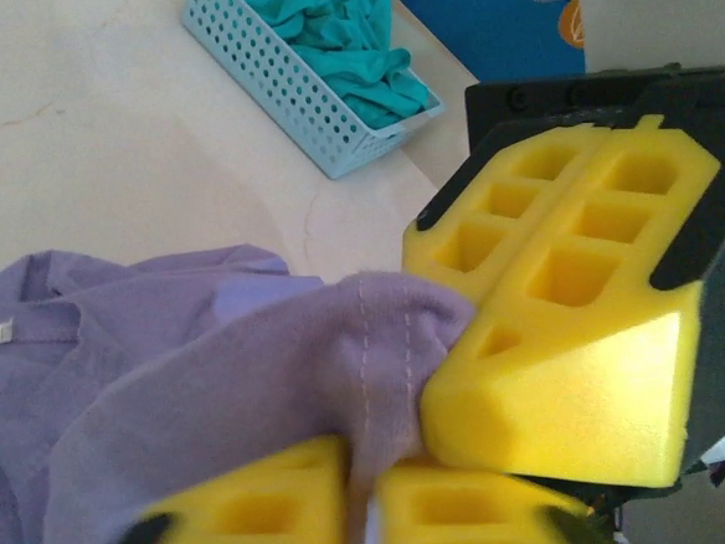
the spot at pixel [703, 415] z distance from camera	7 centimetres
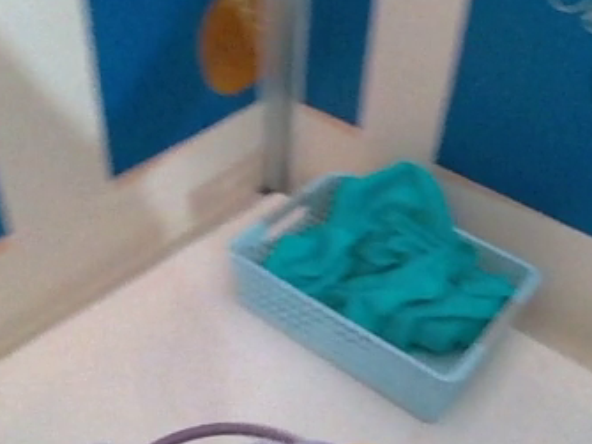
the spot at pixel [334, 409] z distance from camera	71 centimetres
